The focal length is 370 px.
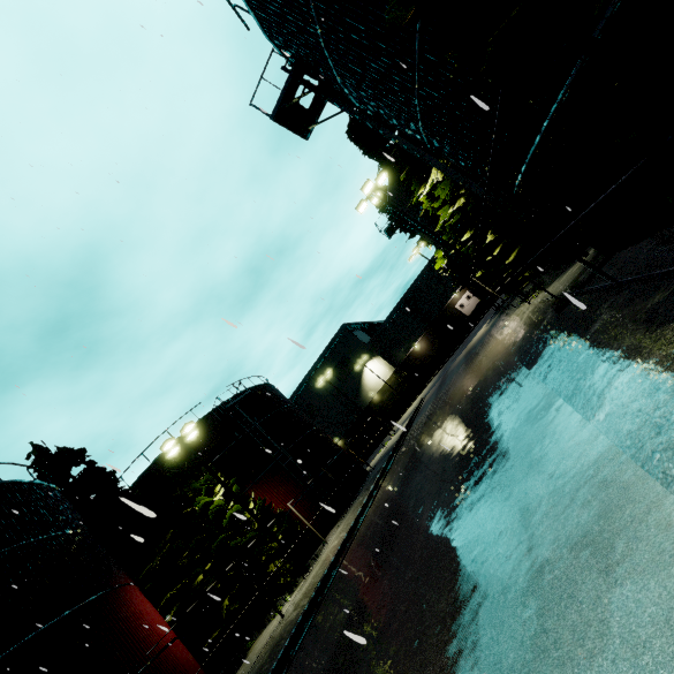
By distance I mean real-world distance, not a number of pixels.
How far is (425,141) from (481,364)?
11.2 meters

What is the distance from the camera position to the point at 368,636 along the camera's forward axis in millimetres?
6298

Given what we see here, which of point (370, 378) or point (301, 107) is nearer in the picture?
point (301, 107)

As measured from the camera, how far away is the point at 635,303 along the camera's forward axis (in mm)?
5655

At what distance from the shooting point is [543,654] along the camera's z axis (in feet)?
9.34

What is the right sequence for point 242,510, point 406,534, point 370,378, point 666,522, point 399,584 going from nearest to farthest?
point 666,522
point 399,584
point 406,534
point 242,510
point 370,378

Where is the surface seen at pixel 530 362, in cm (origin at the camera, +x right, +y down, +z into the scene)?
(502, 64, 945)

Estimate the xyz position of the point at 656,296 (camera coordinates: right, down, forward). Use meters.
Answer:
(4.56, -0.58, 5.15)

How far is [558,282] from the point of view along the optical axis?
45.4 ft

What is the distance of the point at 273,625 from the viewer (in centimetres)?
1714

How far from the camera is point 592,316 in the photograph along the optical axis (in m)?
7.13

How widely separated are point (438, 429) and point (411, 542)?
326 inches

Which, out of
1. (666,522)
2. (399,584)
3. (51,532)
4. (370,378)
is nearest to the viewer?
(666,522)

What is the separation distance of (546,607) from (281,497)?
25208 mm

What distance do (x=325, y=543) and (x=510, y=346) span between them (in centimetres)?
1650

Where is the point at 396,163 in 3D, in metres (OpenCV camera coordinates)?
(3.05, -8.75, 18.14)

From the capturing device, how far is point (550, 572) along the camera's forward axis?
3.41 meters

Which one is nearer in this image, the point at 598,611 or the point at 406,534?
the point at 598,611

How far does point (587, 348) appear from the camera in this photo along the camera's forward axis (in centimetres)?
625

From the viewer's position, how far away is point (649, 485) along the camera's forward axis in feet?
10.00

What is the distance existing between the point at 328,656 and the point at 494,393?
7.41 m

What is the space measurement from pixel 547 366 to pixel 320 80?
464 inches

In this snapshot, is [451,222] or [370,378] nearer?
[451,222]
